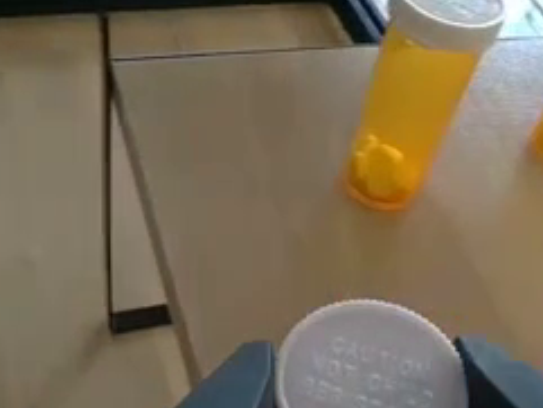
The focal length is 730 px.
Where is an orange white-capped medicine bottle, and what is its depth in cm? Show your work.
Position in the image: (447, 5)
Edges: (373, 73), (459, 102)
Size in pixels = sqrt((459 - 373)**2 + (102 - 73)**2) = 91 px
Physical size ~ 2.2 cm
Distance from the camera = focal length * physical size / size in pixels = 730 * 2.2 / 91 = 17.6 cm
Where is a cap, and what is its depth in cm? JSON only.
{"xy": [370, 393], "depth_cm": 9.3}
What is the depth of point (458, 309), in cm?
18.9
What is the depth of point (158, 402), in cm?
31.6
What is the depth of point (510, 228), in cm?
21.2
